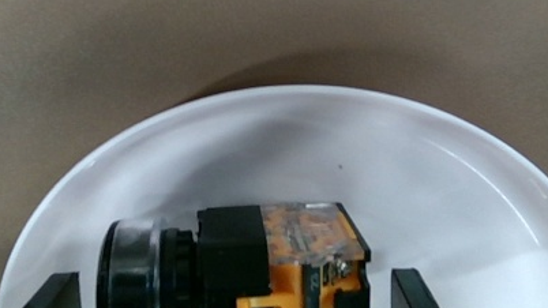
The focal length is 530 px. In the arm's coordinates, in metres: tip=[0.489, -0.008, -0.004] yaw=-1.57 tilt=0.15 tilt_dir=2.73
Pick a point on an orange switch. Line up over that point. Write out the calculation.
Orange switch: pixel (239, 282)
Where the gripper would land: (235, 279)
Gap right in the image ≈ 0.004 m
Gap up in the image ≈ 0.019 m
Image right, in the arm's axes = (cos(yaw), sin(yaw)) = (cos(-1.57), sin(-1.57)) = (0.001, -1.000)
Image up, in the arm's axes = (-sin(yaw), cos(yaw)) = (1.000, 0.001)
Move = gap right × image right + gap up × image up = 0.004 × (0.001, -1.000) + 0.019 × (1.000, 0.001) = (0.019, -0.004) m
Target = tip + move = (0.489, -0.008) + (0.019, -0.004) = (0.508, -0.012) m
Distance to move = √(0.019² + (-0.004)²) = 0.019 m
Lined up to begin with (within 0.02 m)? 0.019 < 0.02, so yes
